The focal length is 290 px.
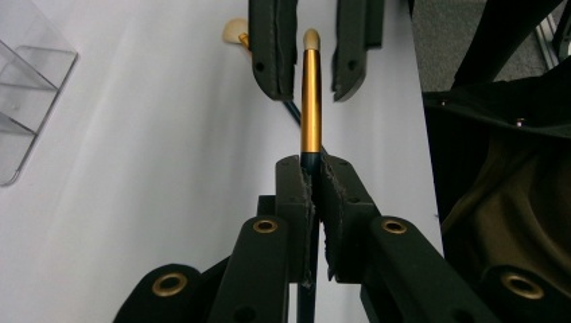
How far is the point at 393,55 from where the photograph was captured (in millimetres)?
262

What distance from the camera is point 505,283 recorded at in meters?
0.05

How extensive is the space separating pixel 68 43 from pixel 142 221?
18.9cm

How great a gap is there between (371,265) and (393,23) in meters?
0.27

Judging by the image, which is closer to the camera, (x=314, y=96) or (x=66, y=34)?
(x=314, y=96)

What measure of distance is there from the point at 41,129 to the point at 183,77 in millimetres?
120

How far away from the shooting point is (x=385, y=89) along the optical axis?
0.25m

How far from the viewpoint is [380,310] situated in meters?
0.06

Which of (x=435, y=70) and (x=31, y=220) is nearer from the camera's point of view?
(x=31, y=220)

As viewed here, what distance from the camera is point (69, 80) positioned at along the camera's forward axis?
250mm

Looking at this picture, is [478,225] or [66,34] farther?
[478,225]

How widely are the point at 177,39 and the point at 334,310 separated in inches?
10.16

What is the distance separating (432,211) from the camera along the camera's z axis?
0.21 metres

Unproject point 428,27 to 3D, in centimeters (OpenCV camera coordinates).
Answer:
(53.5, -50.2, 108.5)

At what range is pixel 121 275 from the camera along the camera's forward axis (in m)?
0.19

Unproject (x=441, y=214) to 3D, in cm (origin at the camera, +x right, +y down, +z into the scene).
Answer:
(17.7, 6.0, 33.2)

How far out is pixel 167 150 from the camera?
0.744 ft

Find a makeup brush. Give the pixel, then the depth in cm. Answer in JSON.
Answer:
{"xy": [310, 101], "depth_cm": 9.6}
